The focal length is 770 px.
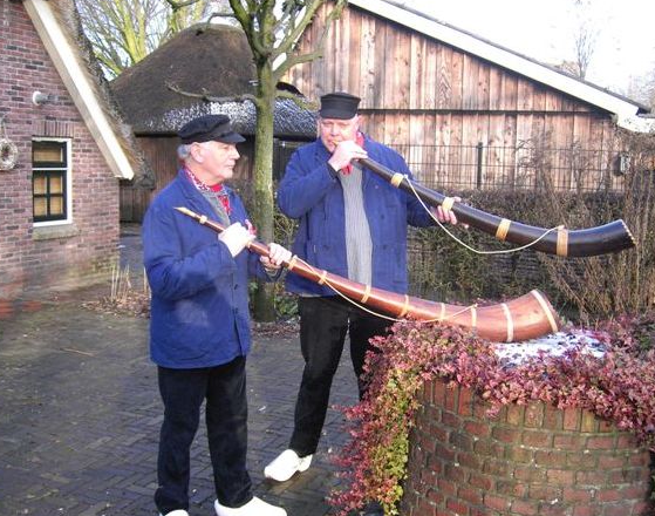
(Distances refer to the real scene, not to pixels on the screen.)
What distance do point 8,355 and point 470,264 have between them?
525 centimetres

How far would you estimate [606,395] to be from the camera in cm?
269

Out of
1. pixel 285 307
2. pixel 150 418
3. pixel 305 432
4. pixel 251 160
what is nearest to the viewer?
pixel 305 432

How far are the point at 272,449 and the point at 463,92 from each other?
9.66 meters

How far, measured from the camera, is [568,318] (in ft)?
27.1

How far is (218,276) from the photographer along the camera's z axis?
332 centimetres

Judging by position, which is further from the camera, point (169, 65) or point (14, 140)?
point (169, 65)

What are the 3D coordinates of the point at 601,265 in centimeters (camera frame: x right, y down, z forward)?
(280, 8, 784)

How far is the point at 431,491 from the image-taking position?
9.82 ft

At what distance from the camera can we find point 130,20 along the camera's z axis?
27454 millimetres

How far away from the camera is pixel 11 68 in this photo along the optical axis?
34.1 feet

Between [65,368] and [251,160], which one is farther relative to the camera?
[251,160]

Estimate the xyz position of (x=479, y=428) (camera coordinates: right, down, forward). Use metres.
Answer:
(0.56, 0.63, 2.83)

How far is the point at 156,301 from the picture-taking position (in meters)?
3.48

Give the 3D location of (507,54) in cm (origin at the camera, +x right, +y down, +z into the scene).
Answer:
(296, -333, 1260)

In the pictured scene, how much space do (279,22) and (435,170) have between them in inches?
164

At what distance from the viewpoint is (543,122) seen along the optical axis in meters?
12.8

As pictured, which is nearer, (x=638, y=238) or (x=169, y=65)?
(x=638, y=238)

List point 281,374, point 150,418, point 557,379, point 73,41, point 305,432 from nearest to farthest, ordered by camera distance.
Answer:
point 557,379
point 305,432
point 150,418
point 281,374
point 73,41

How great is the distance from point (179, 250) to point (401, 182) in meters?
1.13

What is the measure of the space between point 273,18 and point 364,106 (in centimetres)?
557

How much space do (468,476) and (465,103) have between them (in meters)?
11.1

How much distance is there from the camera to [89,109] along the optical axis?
11603mm
